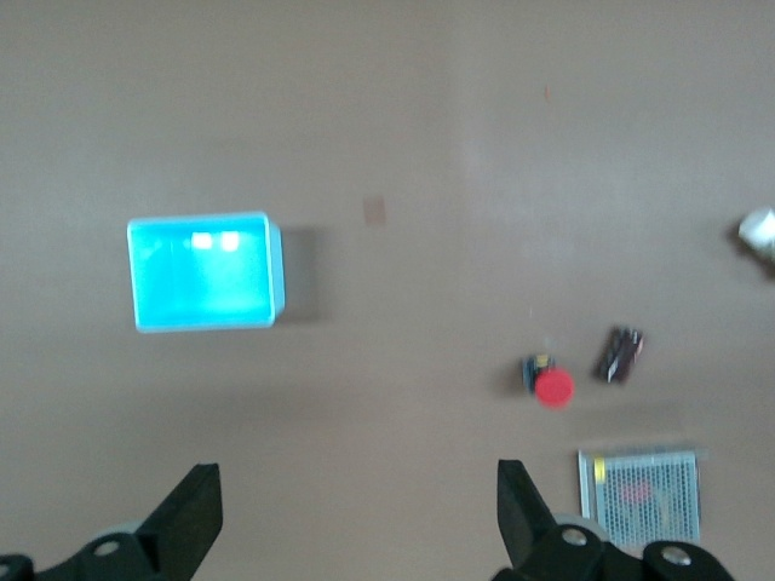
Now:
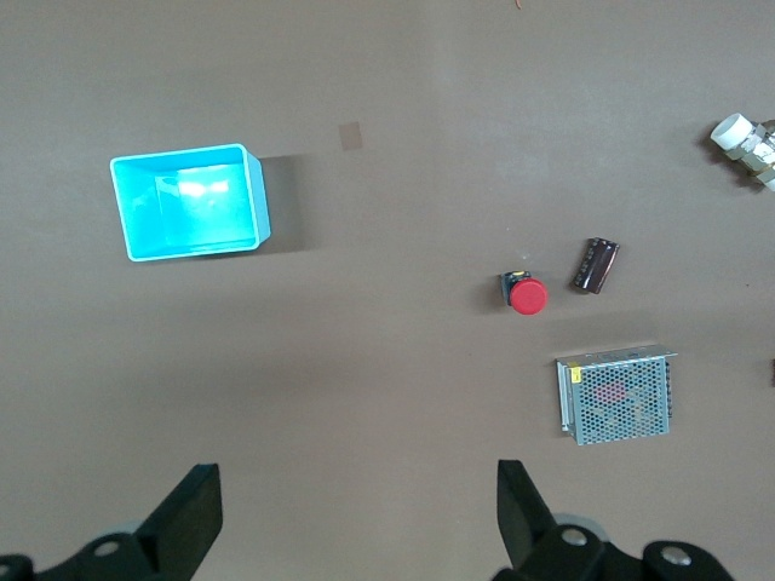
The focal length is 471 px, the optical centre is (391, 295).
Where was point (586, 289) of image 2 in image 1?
[611, 379]
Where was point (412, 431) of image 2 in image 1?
[421, 521]
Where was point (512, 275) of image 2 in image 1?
[534, 359]
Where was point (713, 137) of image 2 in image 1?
[742, 235]
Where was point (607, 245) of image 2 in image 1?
[633, 334]
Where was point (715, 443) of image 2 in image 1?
[749, 552]
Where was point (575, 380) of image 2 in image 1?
[600, 477]
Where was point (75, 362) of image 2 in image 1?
[65, 428]
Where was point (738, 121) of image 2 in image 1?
[766, 220]
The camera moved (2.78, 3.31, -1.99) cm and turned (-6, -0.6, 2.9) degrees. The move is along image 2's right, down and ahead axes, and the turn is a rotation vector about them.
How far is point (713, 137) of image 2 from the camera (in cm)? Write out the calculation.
In image 1: (742, 235)
Lens distortion: small
With the camera's turn undone = (742, 235) rotated by (6, 0.6, -2.9) degrees = (752, 165)
Disparity in x = 752 - 713 = 39 px
Pixels from centre = 752 - 391 = 361 px
Depth = (focal length * move right - pixels from centre * move ahead) / disparity = (471 * 2.78 - 361 * (-1.99)) / 39 = (1309.38 - (-718.39)) / 39 = 2027.77 / 39 = 52.0 cm
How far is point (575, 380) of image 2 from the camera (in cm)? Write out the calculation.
In image 1: (600, 477)
Lens distortion: small
With the camera's turn undone = (600, 477) rotated by (6, 0.6, -2.9) degrees = (606, 413)
Disparity in y = 413 - 380 = 33 px
Pixels from centre = 413 - 295 = 118 px
Depth = (focal length * move down - pixels from centre * move ahead) / disparity = (471 * 3.31 - 118 * (-1.99)) / 33 = (1559.01 - (-234.82)) / 33 = 1793.83 / 33 = 54.4 cm
